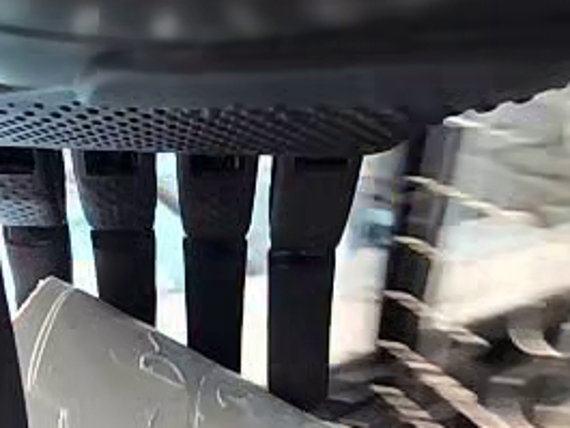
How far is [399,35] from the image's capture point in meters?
0.057

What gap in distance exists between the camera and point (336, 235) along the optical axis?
0.134m

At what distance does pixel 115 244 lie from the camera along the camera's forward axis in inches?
5.54

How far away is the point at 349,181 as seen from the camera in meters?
0.127

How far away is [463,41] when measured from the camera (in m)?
0.060

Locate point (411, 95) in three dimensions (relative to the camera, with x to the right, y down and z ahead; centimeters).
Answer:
(1.2, -1.1, 6.5)

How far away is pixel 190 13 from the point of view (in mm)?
51

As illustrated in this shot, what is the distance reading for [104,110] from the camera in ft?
0.212

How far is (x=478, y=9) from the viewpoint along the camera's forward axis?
59 millimetres

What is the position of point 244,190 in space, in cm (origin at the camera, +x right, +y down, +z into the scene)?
(-0.9, -0.5, 14.0)

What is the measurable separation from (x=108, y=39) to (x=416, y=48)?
26 mm

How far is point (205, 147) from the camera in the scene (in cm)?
8.4

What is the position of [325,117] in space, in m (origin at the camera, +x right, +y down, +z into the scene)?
(0.004, -0.011, 0.073)

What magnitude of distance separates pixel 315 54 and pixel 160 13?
1.4cm
